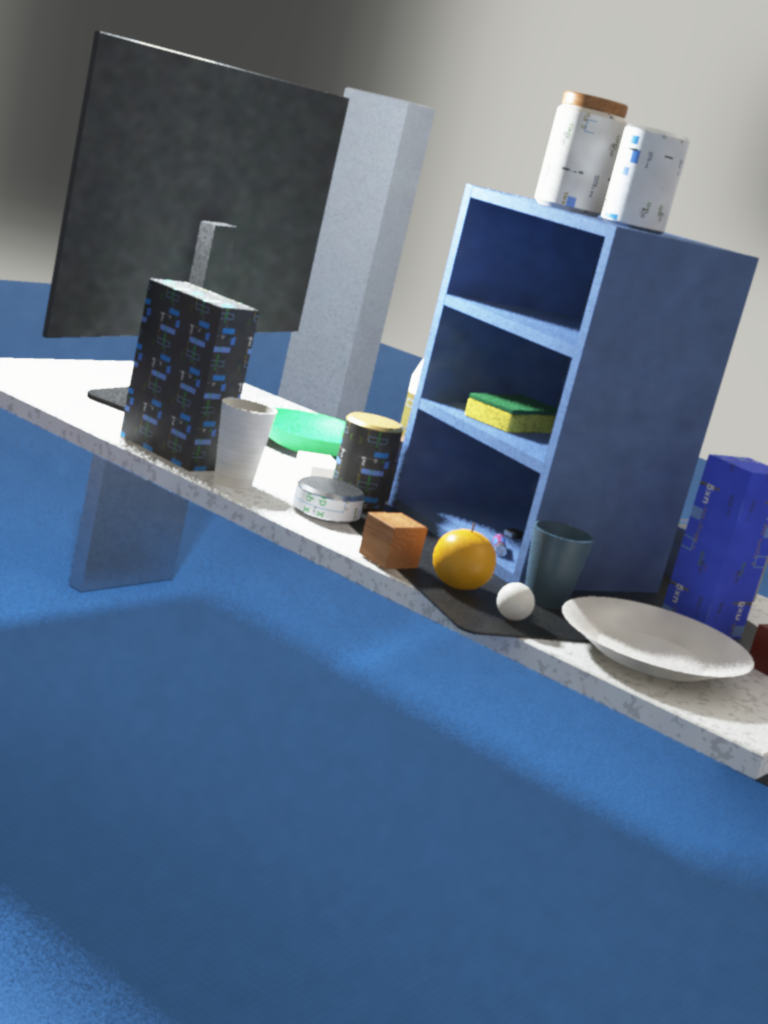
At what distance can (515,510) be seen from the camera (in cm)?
192.0

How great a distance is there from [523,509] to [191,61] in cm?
74.3

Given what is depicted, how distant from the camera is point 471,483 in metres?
1.889

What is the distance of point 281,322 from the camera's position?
7.464 feet

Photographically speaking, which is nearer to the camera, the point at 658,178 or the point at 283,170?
the point at 658,178

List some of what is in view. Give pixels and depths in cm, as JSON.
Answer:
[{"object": "sponge", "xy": [512, 413], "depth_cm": 170.1}, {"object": "cup", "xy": [242, 441], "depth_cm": 173.0}]

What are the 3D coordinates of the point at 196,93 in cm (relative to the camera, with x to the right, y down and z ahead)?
(-25.1, -56.1, 189.5)

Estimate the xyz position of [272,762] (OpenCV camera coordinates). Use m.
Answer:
(-0.194, 0.436, 2.458)

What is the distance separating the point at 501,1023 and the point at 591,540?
72.4 cm

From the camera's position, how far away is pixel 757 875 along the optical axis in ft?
8.135

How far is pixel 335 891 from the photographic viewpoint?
2099 millimetres

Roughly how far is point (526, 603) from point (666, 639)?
7.04 inches

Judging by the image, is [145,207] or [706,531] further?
[145,207]

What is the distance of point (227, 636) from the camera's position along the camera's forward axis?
2.971 meters

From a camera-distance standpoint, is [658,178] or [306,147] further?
[306,147]

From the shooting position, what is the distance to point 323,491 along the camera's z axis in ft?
5.551

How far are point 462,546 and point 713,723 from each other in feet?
1.099

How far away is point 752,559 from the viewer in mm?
1597
